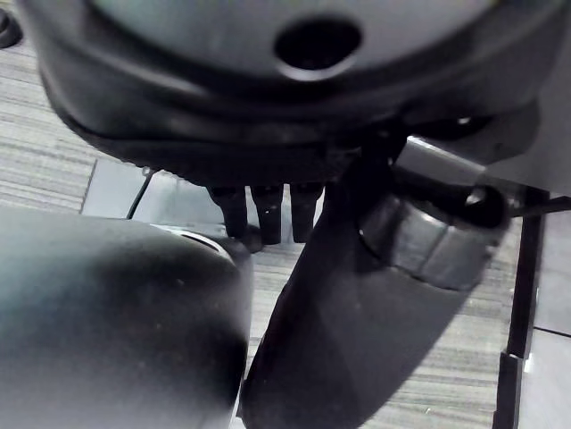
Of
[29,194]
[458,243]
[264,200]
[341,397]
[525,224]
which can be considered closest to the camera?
[458,243]

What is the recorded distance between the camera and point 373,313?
0.062m

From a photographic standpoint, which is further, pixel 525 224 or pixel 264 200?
pixel 525 224

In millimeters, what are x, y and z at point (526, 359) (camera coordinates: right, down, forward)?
(544, 318, 644)

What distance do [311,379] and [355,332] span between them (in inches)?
0.83

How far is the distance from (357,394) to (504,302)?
852 millimetres

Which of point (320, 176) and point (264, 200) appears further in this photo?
point (264, 200)

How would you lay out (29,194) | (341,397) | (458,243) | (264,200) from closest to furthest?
(458,243) → (341,397) → (264,200) → (29,194)

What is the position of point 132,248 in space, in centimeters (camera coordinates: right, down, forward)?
(-5.0, 0.6, 8.1)

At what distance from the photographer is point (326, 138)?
0.061 meters

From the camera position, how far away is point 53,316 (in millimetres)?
58

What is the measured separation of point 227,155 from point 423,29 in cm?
4.9

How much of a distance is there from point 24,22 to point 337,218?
6.6 centimetres

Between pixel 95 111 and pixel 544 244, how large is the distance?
2.890 ft

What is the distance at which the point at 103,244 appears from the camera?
7.4 centimetres

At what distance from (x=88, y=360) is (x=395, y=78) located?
8.4 centimetres

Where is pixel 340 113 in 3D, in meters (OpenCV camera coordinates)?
(0.008, -0.022, 0.053)

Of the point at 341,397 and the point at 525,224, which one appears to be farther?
the point at 525,224

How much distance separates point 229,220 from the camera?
16.7cm

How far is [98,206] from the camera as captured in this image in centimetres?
59.7

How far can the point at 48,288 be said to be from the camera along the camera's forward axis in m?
0.061

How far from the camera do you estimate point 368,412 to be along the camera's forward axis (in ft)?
0.263

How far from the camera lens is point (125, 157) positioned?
0.072 meters
